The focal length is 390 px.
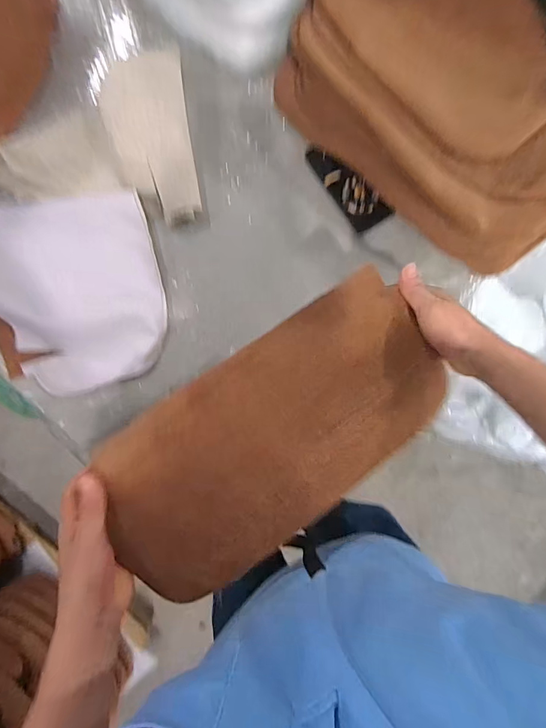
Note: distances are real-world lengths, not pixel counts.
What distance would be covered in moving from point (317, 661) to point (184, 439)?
23.1cm

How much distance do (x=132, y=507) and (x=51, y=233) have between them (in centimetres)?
42.8

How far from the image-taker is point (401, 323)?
452 millimetres

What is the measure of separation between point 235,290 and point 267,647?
0.471 meters

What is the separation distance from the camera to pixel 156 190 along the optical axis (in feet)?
1.989

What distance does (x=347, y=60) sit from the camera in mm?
556

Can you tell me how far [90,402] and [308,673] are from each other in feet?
1.606

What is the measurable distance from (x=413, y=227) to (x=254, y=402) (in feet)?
1.334

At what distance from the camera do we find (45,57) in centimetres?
63.5

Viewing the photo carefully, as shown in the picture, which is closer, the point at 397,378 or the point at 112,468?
the point at 112,468

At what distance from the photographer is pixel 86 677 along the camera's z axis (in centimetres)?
34.0

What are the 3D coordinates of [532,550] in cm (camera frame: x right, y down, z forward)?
(86.8, 62.4, 129.1)

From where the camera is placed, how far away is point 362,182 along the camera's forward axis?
629 millimetres

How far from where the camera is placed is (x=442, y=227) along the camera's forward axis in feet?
1.968

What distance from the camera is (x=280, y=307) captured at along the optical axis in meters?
0.612

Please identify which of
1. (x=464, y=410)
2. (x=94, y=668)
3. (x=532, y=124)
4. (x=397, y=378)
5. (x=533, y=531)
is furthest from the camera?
(x=533, y=531)

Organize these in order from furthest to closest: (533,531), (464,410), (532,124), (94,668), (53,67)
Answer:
1. (533,531)
2. (464,410)
3. (53,67)
4. (532,124)
5. (94,668)

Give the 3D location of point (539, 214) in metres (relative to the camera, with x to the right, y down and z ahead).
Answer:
(0.373, -0.210, 0.548)

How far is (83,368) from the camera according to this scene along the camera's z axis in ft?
1.984

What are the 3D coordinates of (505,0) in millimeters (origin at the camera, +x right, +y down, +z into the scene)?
(309, -484, 525)

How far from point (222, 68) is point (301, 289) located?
0.376 meters

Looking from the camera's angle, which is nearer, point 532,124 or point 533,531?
point 532,124

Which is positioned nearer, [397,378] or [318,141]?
[397,378]
